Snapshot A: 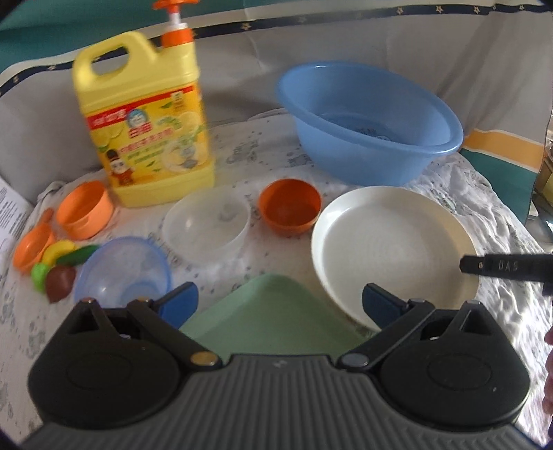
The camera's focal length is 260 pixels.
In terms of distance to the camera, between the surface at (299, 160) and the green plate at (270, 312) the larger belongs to the surface at (299, 160).
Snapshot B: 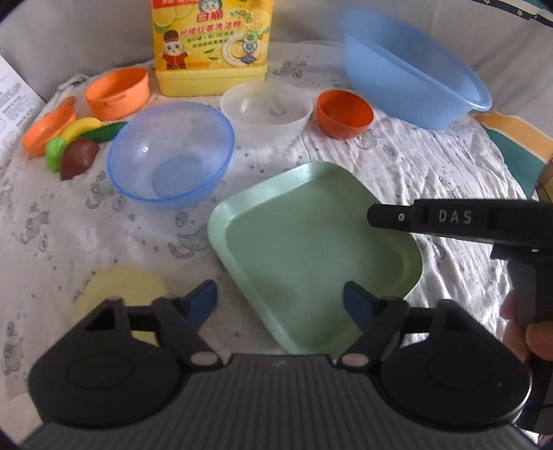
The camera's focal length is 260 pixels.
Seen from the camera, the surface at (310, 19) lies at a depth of 14 inches.
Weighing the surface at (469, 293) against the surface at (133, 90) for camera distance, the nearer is the surface at (469, 293).
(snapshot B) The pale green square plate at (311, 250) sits 8 inches from the camera.
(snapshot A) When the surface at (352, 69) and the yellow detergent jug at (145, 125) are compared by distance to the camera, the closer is the yellow detergent jug at (145, 125).
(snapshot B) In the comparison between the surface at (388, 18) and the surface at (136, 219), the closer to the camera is the surface at (136, 219).
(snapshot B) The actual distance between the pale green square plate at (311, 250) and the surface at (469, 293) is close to 6 inches.
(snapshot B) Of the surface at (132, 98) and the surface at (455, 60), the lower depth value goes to the surface at (132, 98).
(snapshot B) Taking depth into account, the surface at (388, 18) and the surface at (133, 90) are 18 inches apart.
